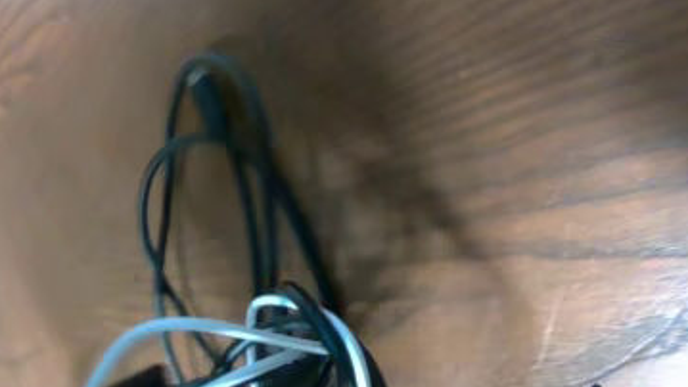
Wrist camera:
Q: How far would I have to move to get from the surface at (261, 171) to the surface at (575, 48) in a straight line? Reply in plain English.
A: I'd say 13.5 cm.
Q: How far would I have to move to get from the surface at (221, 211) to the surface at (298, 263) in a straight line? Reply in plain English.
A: I'd say 5.3 cm.
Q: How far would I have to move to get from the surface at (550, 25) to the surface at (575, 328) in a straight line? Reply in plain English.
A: I'd say 7.4 cm.
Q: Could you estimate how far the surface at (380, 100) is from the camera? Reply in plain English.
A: I'd say 19.1 cm.
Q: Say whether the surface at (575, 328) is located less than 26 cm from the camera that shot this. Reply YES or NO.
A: YES
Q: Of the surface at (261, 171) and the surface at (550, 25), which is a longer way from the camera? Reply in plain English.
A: The surface at (261, 171) sits farther back.
